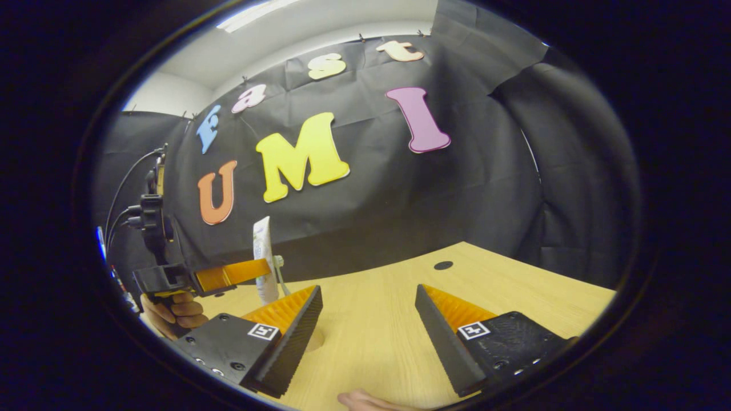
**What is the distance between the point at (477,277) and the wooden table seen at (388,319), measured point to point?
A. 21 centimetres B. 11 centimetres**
A

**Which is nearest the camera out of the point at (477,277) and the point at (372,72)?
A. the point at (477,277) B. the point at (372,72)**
A

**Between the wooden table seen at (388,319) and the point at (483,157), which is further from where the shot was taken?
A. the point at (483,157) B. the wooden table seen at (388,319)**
A

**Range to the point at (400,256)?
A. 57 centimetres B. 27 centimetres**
A

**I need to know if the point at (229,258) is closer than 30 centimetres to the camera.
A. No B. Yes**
A

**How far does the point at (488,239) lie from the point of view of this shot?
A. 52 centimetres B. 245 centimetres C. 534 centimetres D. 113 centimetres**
A

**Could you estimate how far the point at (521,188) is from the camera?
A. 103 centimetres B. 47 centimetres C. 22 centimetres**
B

